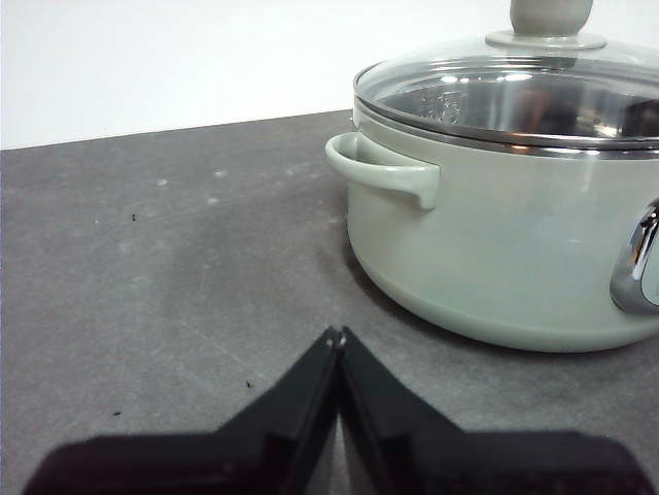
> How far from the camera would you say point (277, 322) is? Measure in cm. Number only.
32.2
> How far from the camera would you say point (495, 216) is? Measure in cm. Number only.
23.4
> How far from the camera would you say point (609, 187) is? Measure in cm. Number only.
21.5
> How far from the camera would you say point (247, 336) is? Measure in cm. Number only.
31.1
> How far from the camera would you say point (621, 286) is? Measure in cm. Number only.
23.9
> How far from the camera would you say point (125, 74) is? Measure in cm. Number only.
65.3
